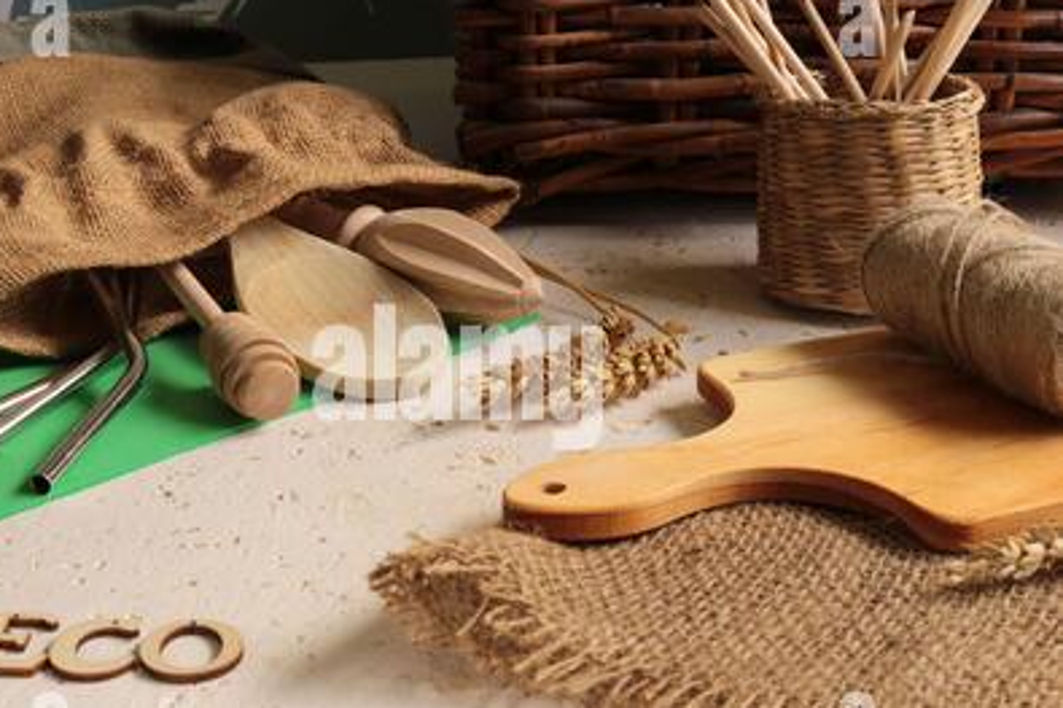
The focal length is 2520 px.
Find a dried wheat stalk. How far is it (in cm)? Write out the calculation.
Position in the image: (585, 375)
Opposite edges: (480, 397), (684, 329)
Size in pixels = √((684 - 480)² + (397 - 329)²) = 215 px
Physical size ≈ 9.9 cm
Distance from the camera = focal length · physical size / size in pixels = 2520 · 9.9 / 215 = 116.0 cm
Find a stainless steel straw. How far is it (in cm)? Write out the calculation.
Position in the image: (106, 402)
Opposite edges: (49, 491), (130, 289)
Size in pixels = √((130 - 49)² + (491 - 289)²) = 218 px
Physical size ≈ 9.5 cm
Distance from the camera = focal length · physical size / size in pixels = 2520 · 9.5 / 218 = 109.8 cm
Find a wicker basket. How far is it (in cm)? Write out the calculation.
Position in the image: (854, 184)
Opposite edges: (757, 262), (975, 84)
Size in pixels = √((975 - 757)² + (262 - 84)²) = 281 px
Physical size ≈ 13.4 cm
Distance from the camera = focal length · physical size / size in pixels = 2520 · 13.4 / 281 = 120.2 cm
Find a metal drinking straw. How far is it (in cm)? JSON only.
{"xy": [65, 383], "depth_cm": 116.8}
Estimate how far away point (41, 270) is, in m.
1.191
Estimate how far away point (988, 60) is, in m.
1.304
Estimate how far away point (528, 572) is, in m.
0.959
